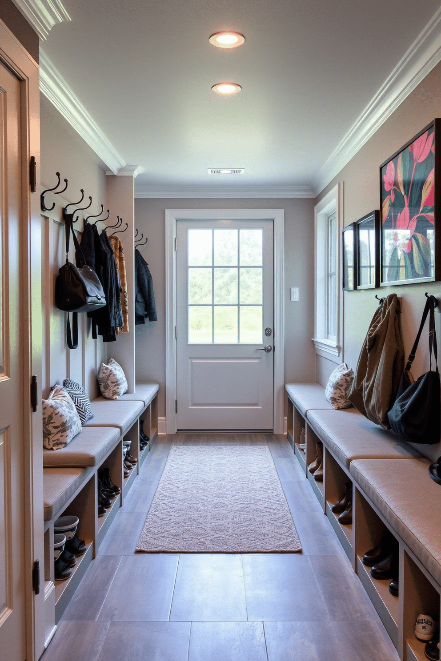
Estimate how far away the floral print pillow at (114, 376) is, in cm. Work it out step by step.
Edge pixels: (112, 358), (112, 399)
Real size ≈ 32.0 cm
Size in the image = 399 - 358 = 41 px
Focal length ≈ 520 px
Distance = focal length × real size / size in the image = 520 × 32.0 / 41 = 405.9 cm
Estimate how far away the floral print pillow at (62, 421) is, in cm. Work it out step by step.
Edge pixels: (57, 384), (58, 449)
Real size ≈ 32.4 cm
Size in the image = √((58 - 57)² + (449 - 384)²) = 65 px
Distance = focal length × real size / size in the image = 520 × 32.4 / 65 = 259.2 cm
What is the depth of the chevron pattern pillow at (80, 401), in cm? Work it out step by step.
Edge pixels: (68, 378), (88, 419)
Real size ≈ 28.0 cm
Size in the image = √((88 - 68)² + (419 - 378)²) = 46 px
Distance = focal length × real size / size in the image = 520 × 28.0 / 46 = 316.5 cm
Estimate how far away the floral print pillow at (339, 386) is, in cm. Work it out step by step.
Edge pixels: (341, 363), (337, 409)
Real size ≈ 32.1 cm
Size in the image = √((341 - 337)² + (409 - 363)²) = 46 px
Distance = focal length × real size / size in the image = 520 × 32.1 / 46 = 362.9 cm
